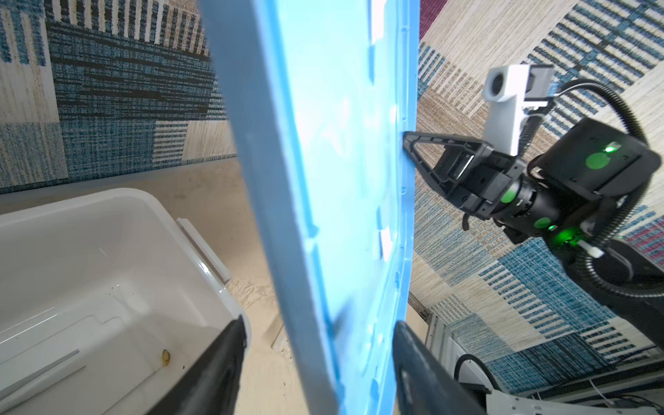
Operator: Please estimate how far point (x=537, y=384) lies from point (x=575, y=223).
[A] 64.4 cm [B] 37.2 cm [C] 21.5 cm
Robot: A
Operator: Could you check if point (x=78, y=315) is closer to the camera than 10 cm?
[A] No [B] Yes
Robot: A
Operator: What's the depth of point (x=478, y=107) in this frame?
[A] 35.8 cm [B] 78.4 cm [C] 116.1 cm [D] 53.0 cm
Robot: D
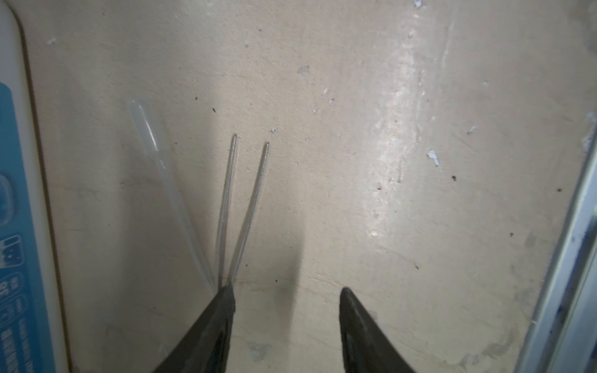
Operator: Please estimate how far point (x=102, y=43) lies from point (x=128, y=119).
[A] 4.1 cm [B] 6.4 cm
Robot: A
Operator: Could you check if point (x=102, y=43) is closer to the camera than 7.5 cm?
[A] Yes [B] No
Robot: B
Operator: What's the depth of point (x=264, y=217) in this frame?
[A] 13.3 cm [B] 3.0 cm [C] 28.0 cm [D] 6.3 cm
Robot: A
